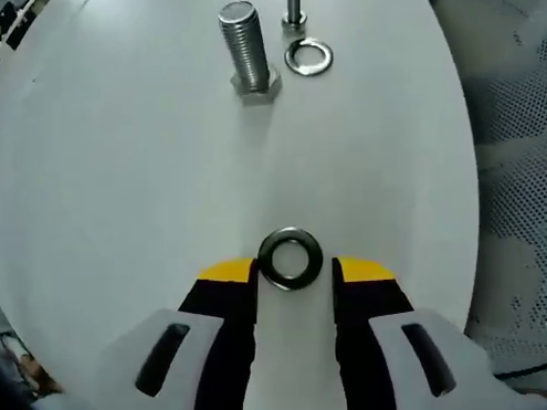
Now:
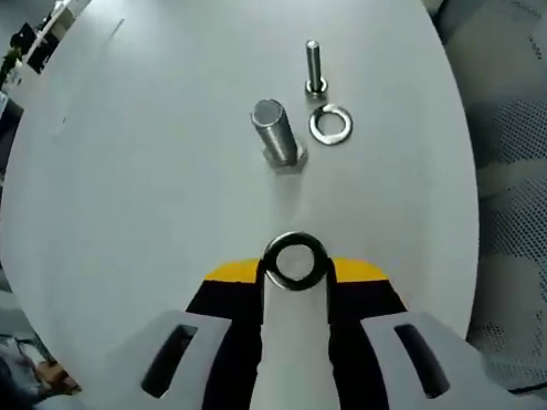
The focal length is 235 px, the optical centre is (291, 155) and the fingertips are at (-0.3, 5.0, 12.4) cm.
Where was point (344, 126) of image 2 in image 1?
[323, 58]
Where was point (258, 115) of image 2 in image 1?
[225, 14]
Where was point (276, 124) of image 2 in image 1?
[246, 22]
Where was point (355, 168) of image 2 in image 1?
[333, 101]
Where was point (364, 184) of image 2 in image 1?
[346, 119]
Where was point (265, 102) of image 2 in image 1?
[236, 4]
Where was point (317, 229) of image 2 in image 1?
[289, 176]
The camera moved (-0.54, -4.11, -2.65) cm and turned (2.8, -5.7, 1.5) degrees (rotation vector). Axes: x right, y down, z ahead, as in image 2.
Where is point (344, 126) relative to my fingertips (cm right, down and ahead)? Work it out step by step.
Match in image 1: (323, 58)
Lens distortion: too large to triangulate
Estimated depth: about 19.0 cm
Right of the camera = (x - centre x) * depth / focal length = (344 - 291) * 19.0 / 235 = 4.3 cm
Down from the camera = (y - centre y) * depth / focal length = (126 - 155) * 19.0 / 235 = -2.3 cm
Offset = (right, down, depth) - fingertips = (4.3, -2.3, 19.0) - (-0.3, 5.0, 12.4) = (4.6, -7.3, 6.6) cm
Between the fingers? no
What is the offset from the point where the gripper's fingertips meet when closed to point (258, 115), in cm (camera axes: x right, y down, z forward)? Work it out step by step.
Match in image 1: (225, 14)
Lens distortion: too large to triangulate
Estimated depth: about 12.9 cm
Right of the camera = (x - centre x) * depth / focal length = (258 - 291) * 12.9 / 235 = -1.8 cm
Down from the camera = (y - centre y) * depth / focal length = (115 - 155) * 12.9 / 235 = -2.2 cm
Offset = (right, down, depth) - fingertips = (-1.8, -2.2, 12.9) - (-0.3, 5.0, 12.4) = (-1.5, -7.2, 0.5) cm
Between the fingers? no
